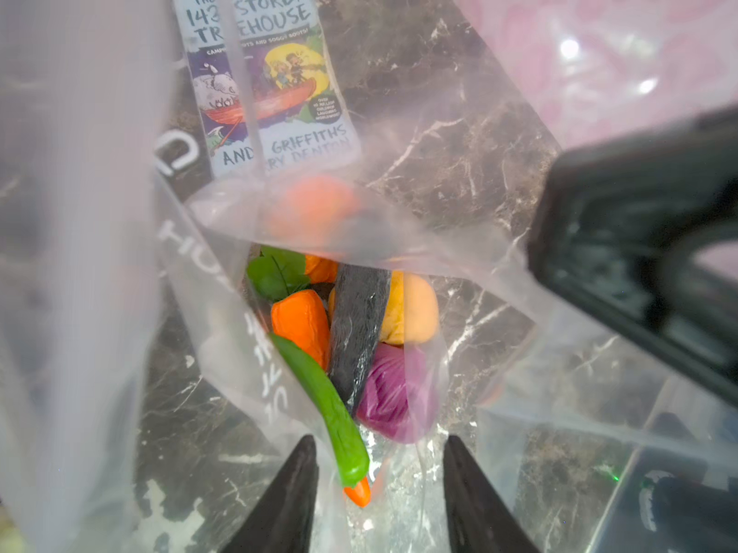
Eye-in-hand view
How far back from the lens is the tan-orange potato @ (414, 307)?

around 24.9 centimeters

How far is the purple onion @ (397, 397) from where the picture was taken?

around 21.6 centimeters

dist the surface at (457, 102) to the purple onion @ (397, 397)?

around 35.4 centimeters

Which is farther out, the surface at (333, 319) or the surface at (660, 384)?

the surface at (660, 384)

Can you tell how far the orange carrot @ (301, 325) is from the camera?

around 22.1 centimeters

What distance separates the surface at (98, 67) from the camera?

around 27.4 centimeters

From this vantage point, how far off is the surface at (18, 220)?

around 23.0 centimeters

